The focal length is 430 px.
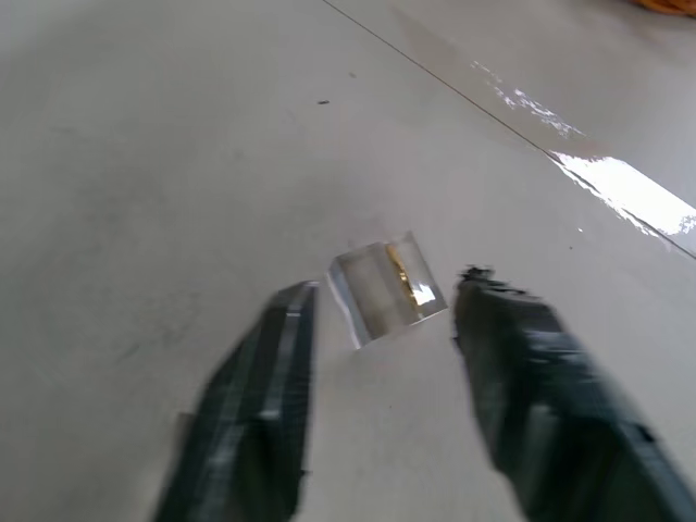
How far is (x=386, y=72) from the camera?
0.639ft

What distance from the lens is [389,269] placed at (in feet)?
0.476

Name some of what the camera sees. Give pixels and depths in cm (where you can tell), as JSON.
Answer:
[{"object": "tiny gold coin", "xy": [399, 274], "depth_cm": 14.6}, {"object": "small clear plastic block", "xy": [383, 287]}]

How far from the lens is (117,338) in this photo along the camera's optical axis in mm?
129

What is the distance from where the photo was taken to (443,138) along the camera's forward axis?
0.188m

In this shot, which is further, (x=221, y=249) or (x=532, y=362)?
(x=221, y=249)

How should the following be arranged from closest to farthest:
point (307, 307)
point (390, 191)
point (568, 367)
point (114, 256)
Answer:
1. point (568, 367)
2. point (307, 307)
3. point (114, 256)
4. point (390, 191)

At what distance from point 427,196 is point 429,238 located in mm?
19

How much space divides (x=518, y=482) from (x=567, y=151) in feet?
0.586

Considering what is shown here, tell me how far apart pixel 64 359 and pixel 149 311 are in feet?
0.086

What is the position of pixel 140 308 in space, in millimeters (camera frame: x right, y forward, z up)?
(-63, 133, -15)

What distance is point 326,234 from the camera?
0.157m

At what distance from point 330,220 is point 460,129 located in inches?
3.14

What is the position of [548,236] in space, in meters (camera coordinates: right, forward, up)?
(0.088, 0.180, 0.010)

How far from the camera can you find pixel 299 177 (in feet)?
0.535

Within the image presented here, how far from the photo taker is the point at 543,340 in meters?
0.069

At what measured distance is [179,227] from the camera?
0.145 m

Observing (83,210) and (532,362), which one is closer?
(532,362)
